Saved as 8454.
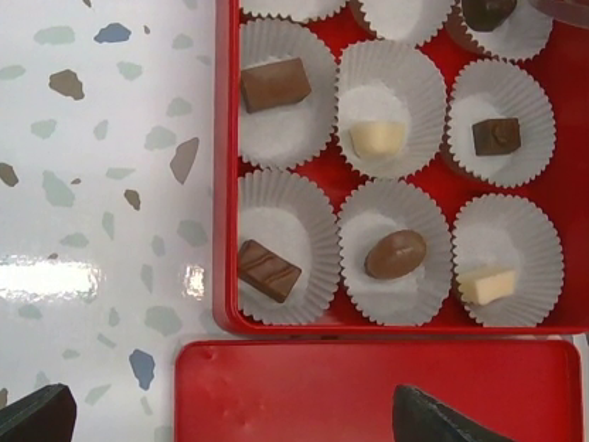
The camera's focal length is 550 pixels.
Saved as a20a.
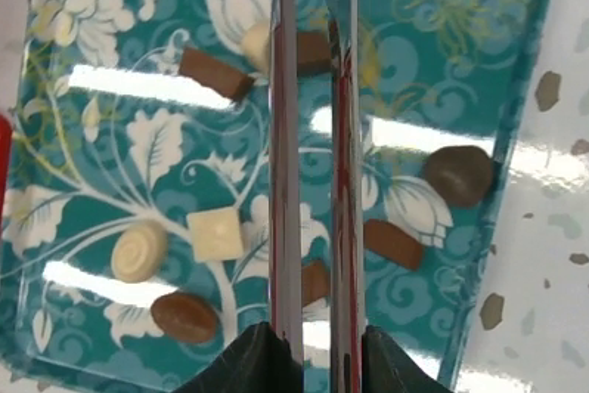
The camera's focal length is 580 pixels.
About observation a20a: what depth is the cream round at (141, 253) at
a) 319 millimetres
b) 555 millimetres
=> a)
